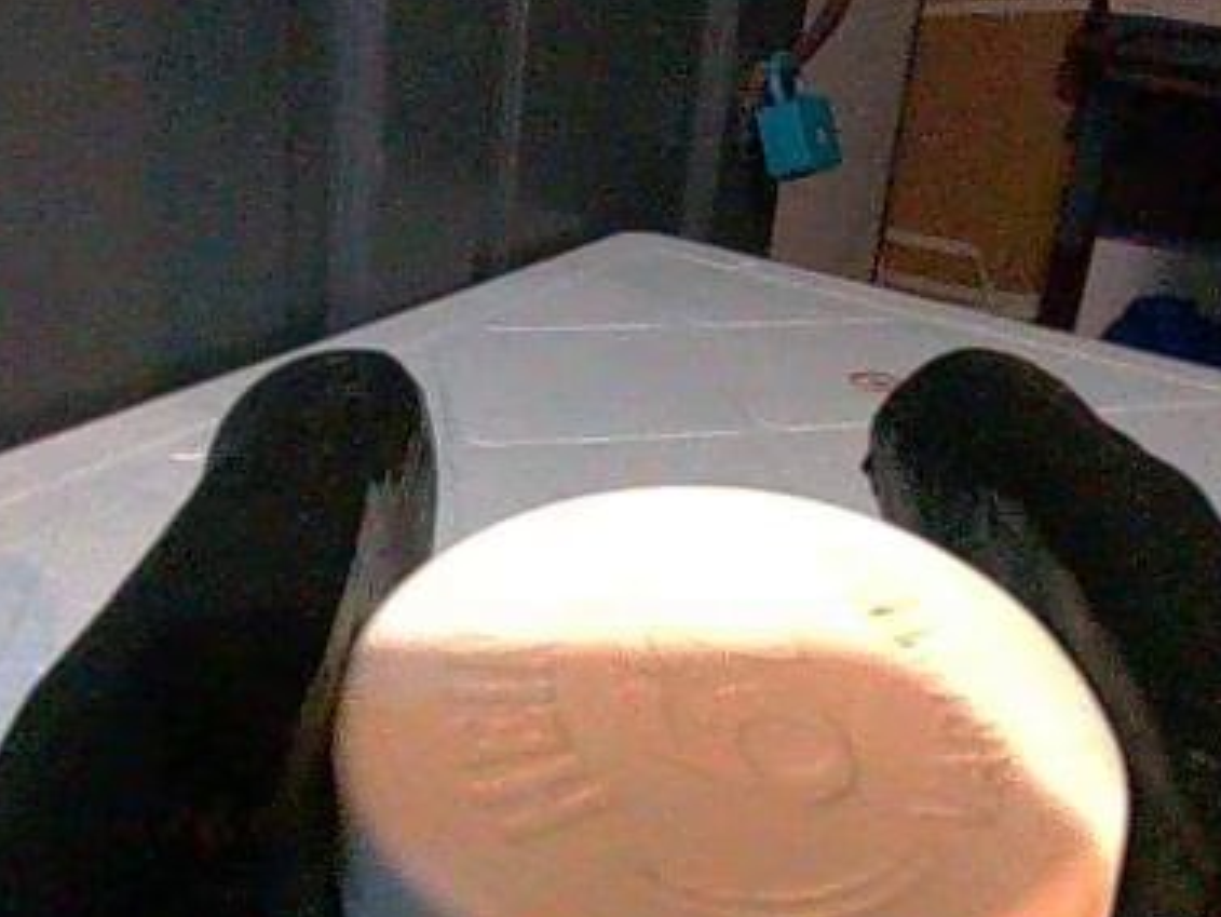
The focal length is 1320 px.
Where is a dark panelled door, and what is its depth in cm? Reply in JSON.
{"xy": [11, 50], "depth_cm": 37.2}
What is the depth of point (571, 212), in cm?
67.4
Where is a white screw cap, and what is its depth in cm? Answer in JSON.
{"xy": [727, 772], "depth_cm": 6.2}
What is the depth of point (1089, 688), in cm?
6.8
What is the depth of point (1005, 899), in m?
0.057
